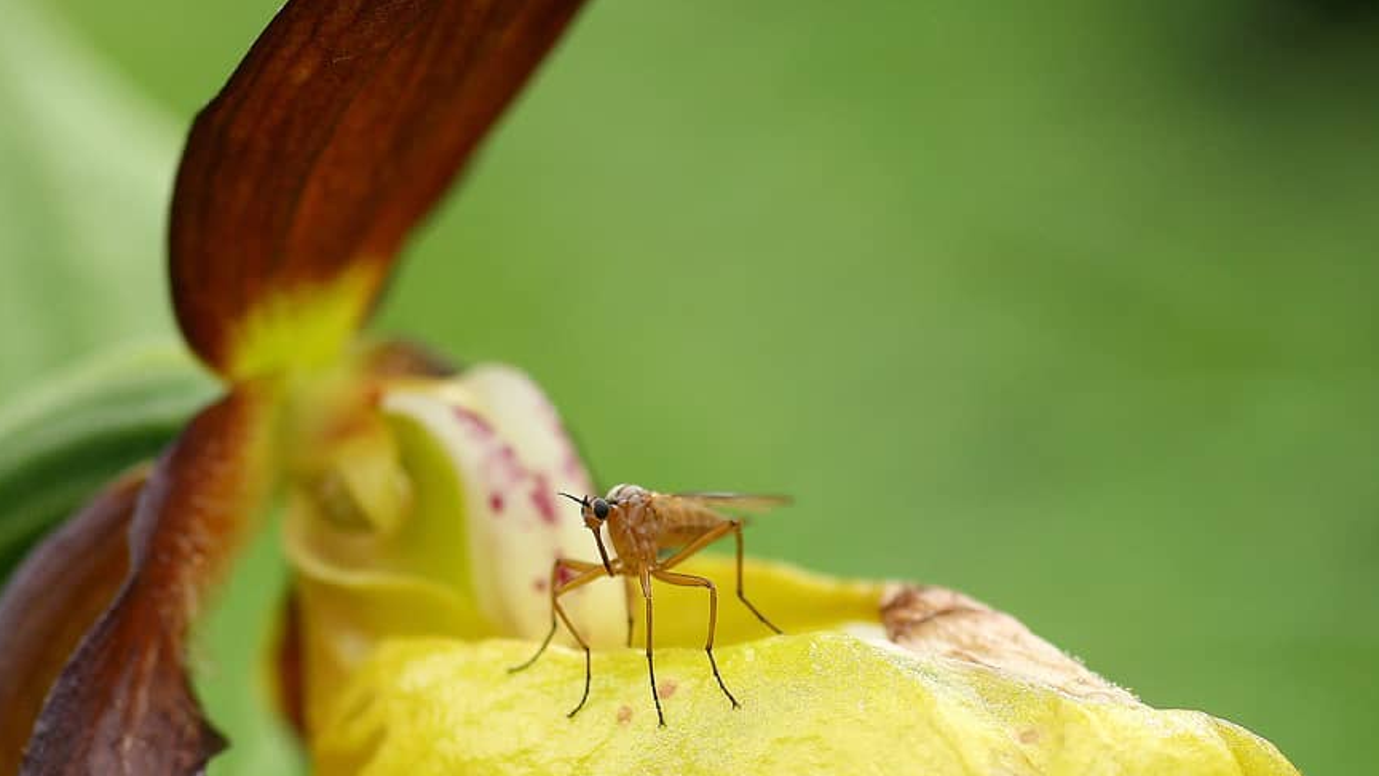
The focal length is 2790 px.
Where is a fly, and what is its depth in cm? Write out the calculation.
Location: (648, 562)
Edge pixels: (511, 669), (734, 494)
Span in the image = sqrt((734 - 511)**2 + (669 - 494)**2) = 283 px
Real span ~ 1.0 cm
Depth = focal length * real span / span in the image = 2790 * 1.0 / 283 = 9.9 cm
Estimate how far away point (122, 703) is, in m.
0.098
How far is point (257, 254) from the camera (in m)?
0.105
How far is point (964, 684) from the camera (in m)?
0.090
